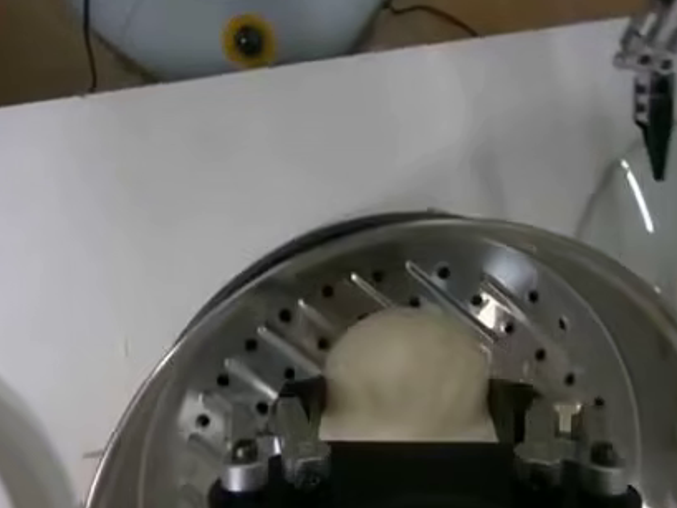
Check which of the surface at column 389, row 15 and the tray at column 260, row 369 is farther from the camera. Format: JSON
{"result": "surface at column 389, row 15"}
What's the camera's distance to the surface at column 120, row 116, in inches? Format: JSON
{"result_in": 16.1}
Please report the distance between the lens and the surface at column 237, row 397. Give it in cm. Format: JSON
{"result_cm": 28.3}
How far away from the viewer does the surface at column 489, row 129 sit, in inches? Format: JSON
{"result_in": 17.3}
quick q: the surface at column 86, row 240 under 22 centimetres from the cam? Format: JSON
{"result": false}
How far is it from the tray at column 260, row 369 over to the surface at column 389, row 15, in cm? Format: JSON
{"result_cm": 97.3}
